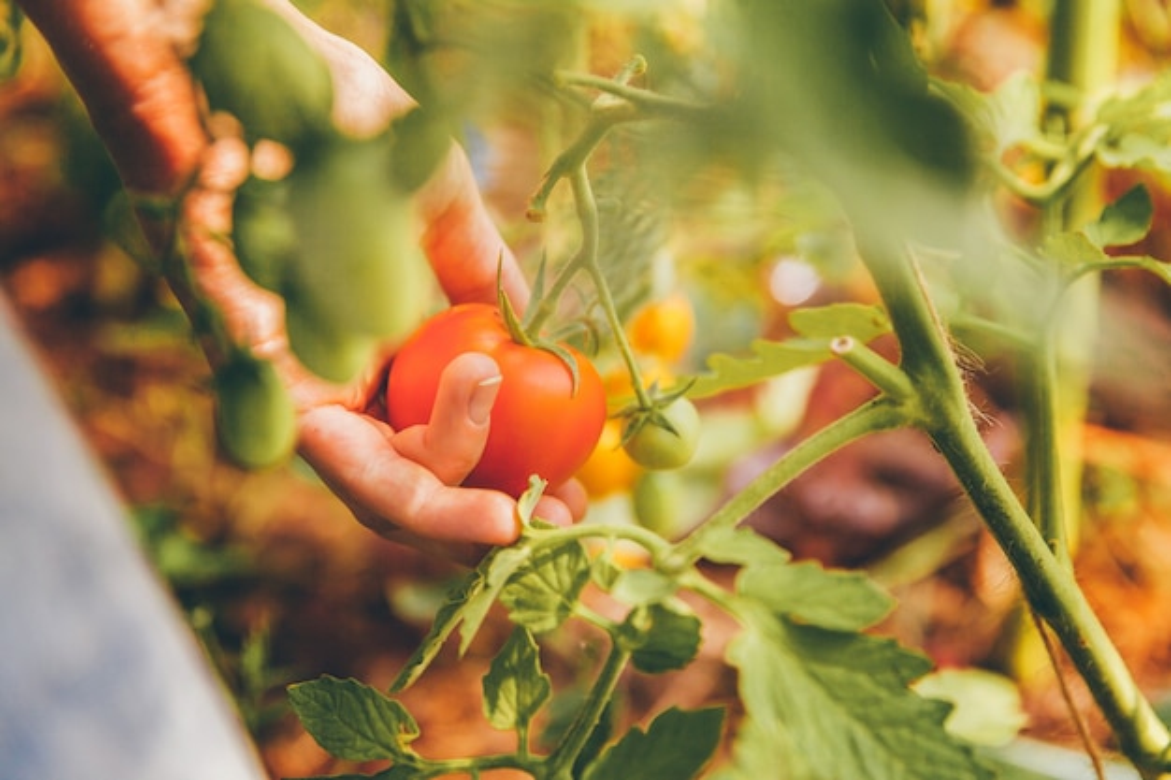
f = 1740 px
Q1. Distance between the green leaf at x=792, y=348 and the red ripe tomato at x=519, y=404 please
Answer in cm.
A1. approx. 9.1 centimeters

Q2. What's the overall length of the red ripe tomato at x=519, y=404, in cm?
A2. approx. 6.4 centimeters

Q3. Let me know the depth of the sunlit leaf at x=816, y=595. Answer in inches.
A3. approx. 20.0 inches

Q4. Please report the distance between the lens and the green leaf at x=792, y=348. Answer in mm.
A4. approx. 544 millimeters

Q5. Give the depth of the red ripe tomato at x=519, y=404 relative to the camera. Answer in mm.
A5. approx. 513 millimeters

